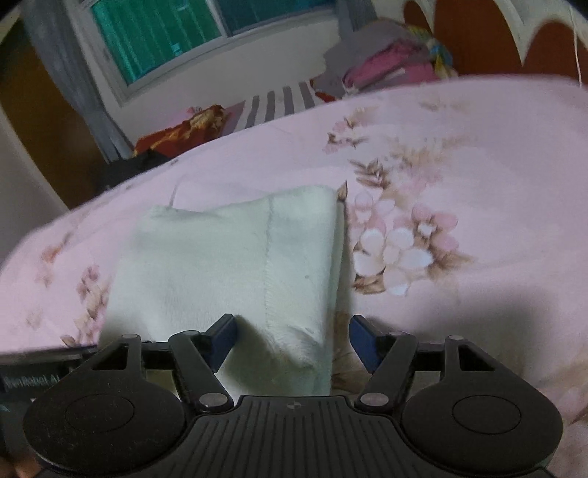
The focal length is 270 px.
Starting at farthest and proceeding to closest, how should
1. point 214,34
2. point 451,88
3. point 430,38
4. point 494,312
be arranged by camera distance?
1. point 214,34
2. point 430,38
3. point 451,88
4. point 494,312

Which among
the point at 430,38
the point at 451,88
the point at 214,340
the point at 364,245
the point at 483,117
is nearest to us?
the point at 214,340

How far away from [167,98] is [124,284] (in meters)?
1.86

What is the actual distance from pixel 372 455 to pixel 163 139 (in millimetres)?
1484

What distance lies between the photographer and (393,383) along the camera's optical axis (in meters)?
0.06

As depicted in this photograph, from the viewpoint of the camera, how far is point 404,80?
878 mm

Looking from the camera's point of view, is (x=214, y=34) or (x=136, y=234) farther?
(x=214, y=34)

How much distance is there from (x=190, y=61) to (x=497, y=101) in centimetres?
179.0

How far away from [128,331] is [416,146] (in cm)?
31.2

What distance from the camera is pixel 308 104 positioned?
1149 millimetres

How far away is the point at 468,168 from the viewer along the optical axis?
0.21 m

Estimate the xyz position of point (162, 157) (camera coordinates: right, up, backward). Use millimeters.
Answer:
(-562, 417, -1026)

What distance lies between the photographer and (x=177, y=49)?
1.31 metres

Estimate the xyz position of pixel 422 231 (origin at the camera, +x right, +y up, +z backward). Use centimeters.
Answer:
(9.8, 1.8, -19.1)

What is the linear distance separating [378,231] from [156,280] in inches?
6.83

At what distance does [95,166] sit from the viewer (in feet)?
5.69

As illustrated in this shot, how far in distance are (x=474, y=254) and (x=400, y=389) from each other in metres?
0.15

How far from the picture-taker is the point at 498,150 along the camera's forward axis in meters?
0.22

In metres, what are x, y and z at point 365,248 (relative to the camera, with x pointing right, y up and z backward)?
(0.054, 0.005, -0.200)

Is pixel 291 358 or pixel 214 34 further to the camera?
pixel 214 34

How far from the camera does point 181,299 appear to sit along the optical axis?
163 mm

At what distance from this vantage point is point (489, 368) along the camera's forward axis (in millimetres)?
61

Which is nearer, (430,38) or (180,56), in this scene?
(430,38)
